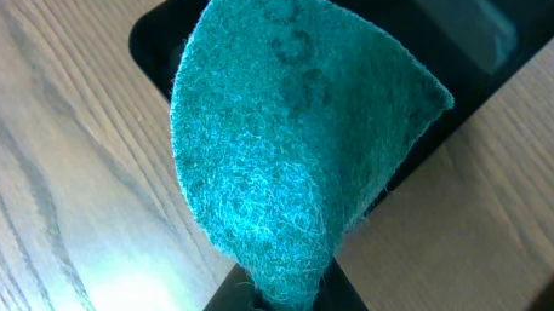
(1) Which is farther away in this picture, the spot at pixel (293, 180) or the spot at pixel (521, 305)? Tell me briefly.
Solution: Probably the spot at pixel (521, 305).
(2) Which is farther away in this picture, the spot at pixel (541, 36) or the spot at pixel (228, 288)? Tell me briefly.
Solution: Probably the spot at pixel (541, 36).
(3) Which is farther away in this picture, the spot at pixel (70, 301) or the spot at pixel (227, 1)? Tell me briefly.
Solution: Probably the spot at pixel (70, 301).
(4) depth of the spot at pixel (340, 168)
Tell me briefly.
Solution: Close to 7.1 cm.
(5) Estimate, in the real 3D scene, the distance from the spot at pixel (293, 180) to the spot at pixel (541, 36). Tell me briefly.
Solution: Estimated: 30.4 cm.
